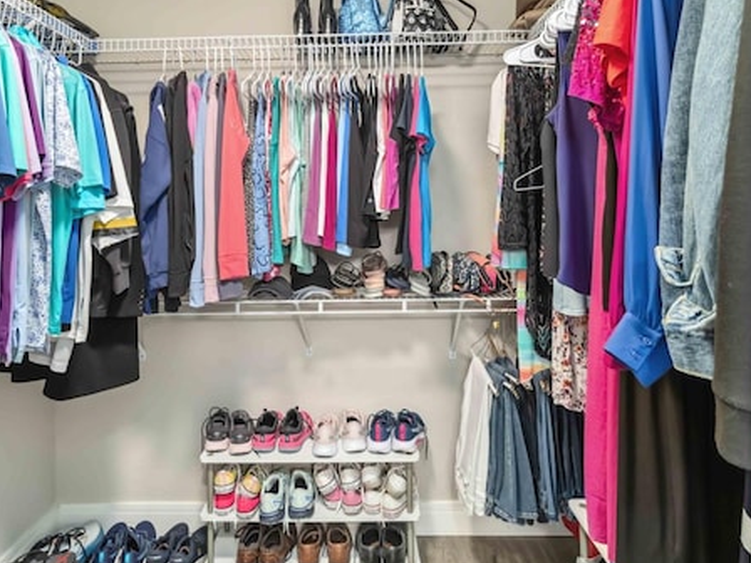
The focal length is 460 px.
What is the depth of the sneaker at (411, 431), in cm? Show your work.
Edge pixels: (407, 409), (407, 454)
True size across the view ≈ 17.8 cm
Size in pixels = 454 - 409 = 45 px
Depth = focal length × true size / size in pixels = 460 × 17.8 / 45 = 182.0 cm
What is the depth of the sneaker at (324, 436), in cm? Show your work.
Edge pixels: (326, 417), (325, 457)
True size across the view ≈ 16.3 cm
Size in pixels = √((326 - 325)² + (457 - 417)²) = 40 px
Depth = focal length × true size / size in pixels = 460 × 16.3 / 40 = 187.4 cm
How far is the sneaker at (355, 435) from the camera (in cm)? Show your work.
Edge pixels: (353, 412), (353, 453)
True size across the view ≈ 16.8 cm
Size in pixels = 453 - 412 = 41 px
Depth = focal length × true size / size in pixels = 460 × 16.8 / 41 = 188.5 cm
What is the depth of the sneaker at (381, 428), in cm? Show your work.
Edge pixels: (382, 409), (379, 453)
True size across the view ≈ 17.6 cm
Size in pixels = √((382 - 379)² + (453 - 409)²) = 44 px
Depth = focal length × true size / size in pixels = 460 × 17.6 / 44 = 184.0 cm
